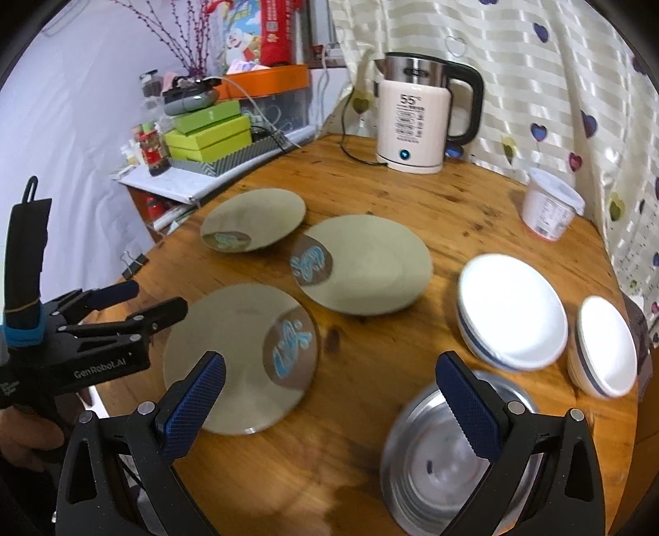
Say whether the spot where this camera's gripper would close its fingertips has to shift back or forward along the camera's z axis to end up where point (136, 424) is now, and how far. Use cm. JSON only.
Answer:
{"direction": "back", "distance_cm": 7.7}

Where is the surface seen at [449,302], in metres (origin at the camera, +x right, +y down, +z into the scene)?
(0.126, 0.023, 0.242)

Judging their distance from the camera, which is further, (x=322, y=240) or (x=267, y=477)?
(x=322, y=240)

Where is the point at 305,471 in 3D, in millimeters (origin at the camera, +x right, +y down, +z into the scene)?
(-17, 142, 149)

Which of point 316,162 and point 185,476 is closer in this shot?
point 185,476

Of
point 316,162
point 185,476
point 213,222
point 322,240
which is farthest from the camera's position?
point 316,162

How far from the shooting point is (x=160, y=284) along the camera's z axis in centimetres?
28.4

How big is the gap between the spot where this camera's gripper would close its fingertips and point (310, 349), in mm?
79

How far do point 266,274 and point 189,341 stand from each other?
114mm

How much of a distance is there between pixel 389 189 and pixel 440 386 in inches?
14.24

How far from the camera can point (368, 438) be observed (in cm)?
16.5

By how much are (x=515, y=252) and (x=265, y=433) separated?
1.221 feet

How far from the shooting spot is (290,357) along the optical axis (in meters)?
0.20

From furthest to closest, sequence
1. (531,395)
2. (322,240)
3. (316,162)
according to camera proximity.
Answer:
(316,162)
(322,240)
(531,395)

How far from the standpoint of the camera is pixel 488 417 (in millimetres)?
60

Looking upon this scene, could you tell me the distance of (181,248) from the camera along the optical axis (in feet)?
1.08

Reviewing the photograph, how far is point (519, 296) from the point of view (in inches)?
7.44

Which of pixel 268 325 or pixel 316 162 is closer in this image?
pixel 268 325

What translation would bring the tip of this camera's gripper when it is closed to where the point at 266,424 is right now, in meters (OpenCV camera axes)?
(-0.048, 0.071, 0.035)

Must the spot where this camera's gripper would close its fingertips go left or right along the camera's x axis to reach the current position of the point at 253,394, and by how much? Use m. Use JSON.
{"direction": "left", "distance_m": 0.063}

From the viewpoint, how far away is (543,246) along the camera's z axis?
29.5cm

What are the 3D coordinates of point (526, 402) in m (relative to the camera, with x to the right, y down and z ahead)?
(0.147, 0.090, 0.129)

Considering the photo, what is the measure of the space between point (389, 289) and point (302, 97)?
0.70 metres

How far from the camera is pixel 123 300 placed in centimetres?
18.7

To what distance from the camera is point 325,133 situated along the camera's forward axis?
615 millimetres

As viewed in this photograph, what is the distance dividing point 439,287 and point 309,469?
21.5cm

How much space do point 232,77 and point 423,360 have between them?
2.458 ft
